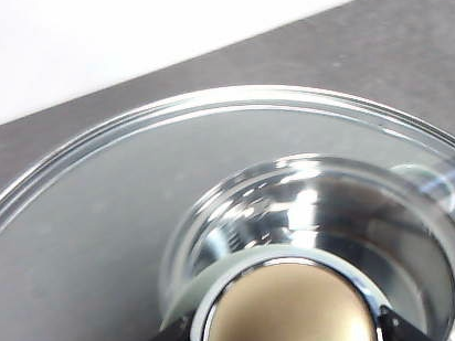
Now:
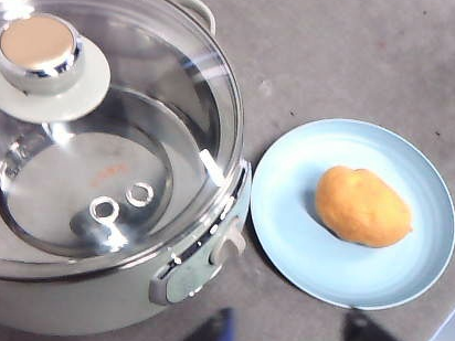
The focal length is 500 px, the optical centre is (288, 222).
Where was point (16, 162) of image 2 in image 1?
hidden
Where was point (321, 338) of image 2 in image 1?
out of view
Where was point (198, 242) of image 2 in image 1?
out of view
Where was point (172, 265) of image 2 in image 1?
out of view
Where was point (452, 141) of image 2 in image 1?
out of view
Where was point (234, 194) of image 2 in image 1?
out of view
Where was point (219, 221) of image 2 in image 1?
out of view
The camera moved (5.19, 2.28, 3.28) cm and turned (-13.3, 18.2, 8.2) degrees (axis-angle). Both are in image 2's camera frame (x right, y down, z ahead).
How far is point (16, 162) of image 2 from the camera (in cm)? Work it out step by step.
Match in image 1: hidden, so can't triangulate
Depth by eye ≈ 41.8 cm
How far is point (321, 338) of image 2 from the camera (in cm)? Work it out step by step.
Match in image 1: out of view, so can't triangulate
Depth by eye ≈ 43.7 cm
